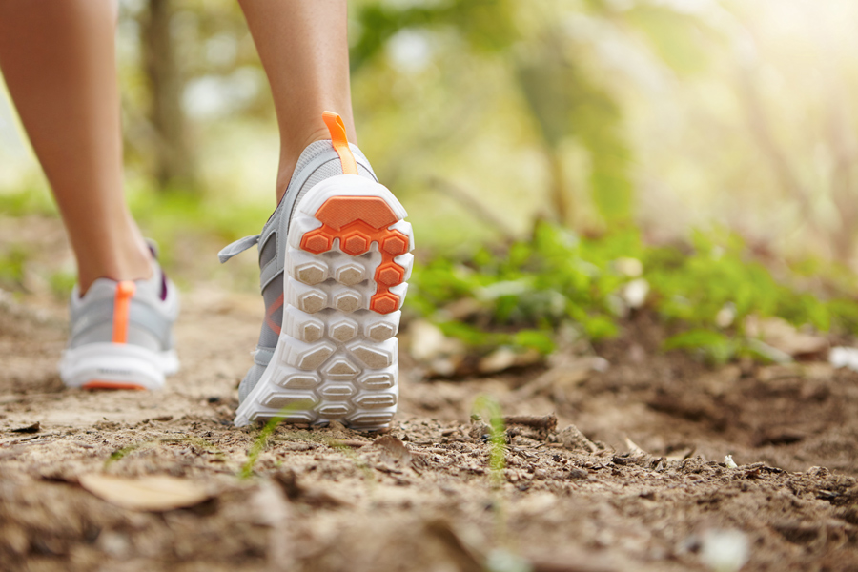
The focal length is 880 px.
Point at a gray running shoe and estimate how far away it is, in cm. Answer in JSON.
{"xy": [328, 295], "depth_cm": 53.3}
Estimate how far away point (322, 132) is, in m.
0.579
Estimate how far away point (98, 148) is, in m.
0.718
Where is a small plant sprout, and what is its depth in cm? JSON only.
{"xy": [494, 435], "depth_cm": 57.2}
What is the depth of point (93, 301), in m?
0.743
